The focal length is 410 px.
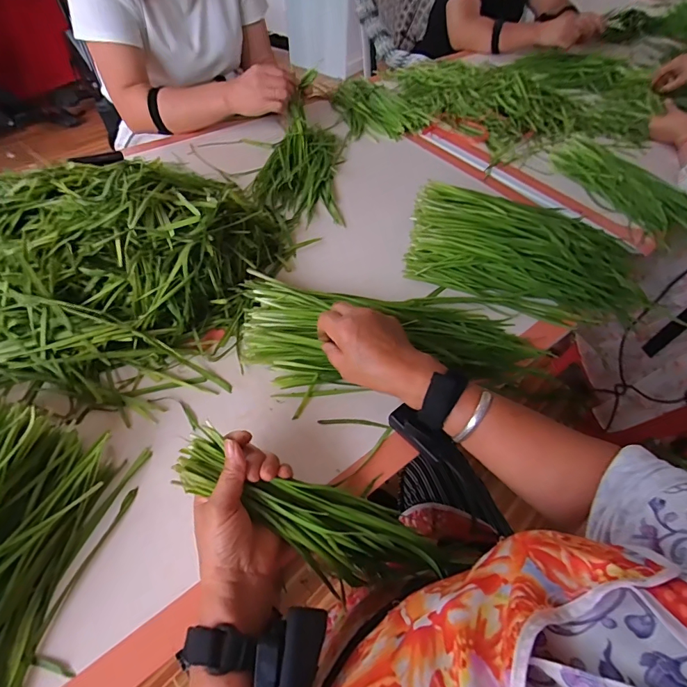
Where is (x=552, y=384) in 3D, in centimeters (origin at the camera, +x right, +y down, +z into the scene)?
(72.1, 14.3, 140.8)

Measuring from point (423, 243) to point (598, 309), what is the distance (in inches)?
10.87

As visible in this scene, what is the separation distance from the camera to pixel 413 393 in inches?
15.57

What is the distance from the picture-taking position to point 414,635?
9.93 inches

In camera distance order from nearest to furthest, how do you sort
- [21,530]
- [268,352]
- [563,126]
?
[21,530]
[268,352]
[563,126]

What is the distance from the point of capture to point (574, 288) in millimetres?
589

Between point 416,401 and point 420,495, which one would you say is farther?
point 420,495

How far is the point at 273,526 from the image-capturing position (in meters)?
0.361

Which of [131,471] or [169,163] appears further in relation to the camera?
[169,163]

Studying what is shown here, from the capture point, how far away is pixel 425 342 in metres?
0.494

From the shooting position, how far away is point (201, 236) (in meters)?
0.503

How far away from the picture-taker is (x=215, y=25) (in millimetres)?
931

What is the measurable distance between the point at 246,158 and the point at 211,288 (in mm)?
431

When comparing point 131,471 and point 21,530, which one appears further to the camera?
point 131,471

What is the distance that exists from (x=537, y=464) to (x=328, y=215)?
19.68 inches

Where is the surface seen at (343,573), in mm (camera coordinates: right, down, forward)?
(0, 211, 376)

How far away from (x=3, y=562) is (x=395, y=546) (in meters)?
0.326

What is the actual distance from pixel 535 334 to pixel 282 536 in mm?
421

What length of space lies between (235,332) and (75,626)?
1.051 ft

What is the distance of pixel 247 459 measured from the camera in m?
0.364

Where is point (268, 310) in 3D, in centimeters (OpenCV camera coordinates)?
(-9.2, -4.1, 50.3)

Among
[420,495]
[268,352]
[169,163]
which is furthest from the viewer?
[169,163]

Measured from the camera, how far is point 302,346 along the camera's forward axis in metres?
0.482
